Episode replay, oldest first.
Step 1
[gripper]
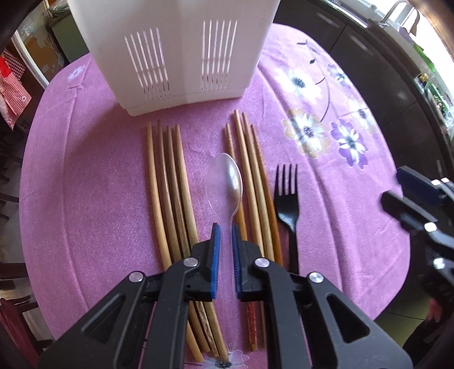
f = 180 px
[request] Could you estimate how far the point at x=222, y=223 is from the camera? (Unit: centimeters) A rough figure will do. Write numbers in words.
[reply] fourteen centimetres
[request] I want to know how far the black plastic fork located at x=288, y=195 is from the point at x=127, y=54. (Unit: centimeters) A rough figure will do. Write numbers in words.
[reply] eighteen centimetres
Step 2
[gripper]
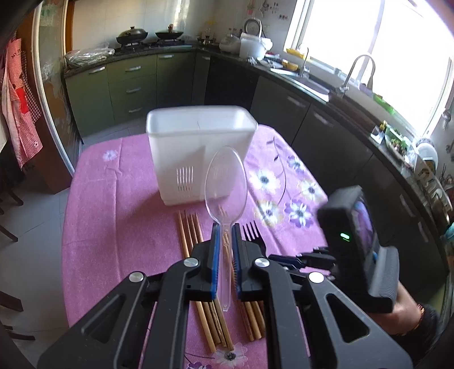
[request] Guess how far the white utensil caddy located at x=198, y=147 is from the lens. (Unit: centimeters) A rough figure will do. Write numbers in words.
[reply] twenty-two centimetres
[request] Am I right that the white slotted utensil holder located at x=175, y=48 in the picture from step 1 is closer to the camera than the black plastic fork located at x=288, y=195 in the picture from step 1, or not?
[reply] yes
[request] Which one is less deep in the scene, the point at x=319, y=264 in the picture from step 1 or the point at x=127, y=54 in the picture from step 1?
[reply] the point at x=127, y=54 in the picture from step 1
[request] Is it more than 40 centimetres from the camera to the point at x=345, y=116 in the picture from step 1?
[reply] no
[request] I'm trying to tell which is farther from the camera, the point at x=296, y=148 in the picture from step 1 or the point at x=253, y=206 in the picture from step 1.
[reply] the point at x=296, y=148 in the picture from step 1
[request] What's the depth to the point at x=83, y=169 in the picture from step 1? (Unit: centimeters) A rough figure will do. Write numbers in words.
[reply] fourteen centimetres
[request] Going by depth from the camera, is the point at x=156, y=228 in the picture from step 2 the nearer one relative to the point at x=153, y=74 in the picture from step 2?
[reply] yes
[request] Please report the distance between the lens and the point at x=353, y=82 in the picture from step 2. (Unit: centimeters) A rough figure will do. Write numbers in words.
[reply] ninety centimetres
